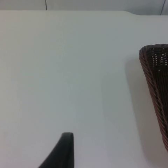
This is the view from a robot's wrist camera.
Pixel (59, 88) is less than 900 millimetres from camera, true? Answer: yes
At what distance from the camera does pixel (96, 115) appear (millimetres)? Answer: ~464 millimetres
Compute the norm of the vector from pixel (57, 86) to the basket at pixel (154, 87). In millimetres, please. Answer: ~219 millimetres
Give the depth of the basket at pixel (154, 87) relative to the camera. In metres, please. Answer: ~0.435 metres
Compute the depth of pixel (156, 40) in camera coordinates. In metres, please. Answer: ~0.648 metres
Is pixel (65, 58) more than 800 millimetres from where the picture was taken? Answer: no
